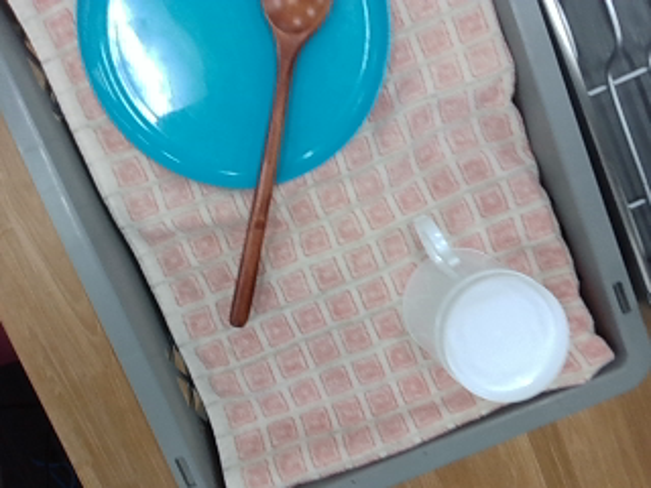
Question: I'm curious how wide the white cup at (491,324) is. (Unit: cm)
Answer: 5.8

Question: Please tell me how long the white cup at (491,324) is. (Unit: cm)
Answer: 10.0

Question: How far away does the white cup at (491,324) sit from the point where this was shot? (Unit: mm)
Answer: 317

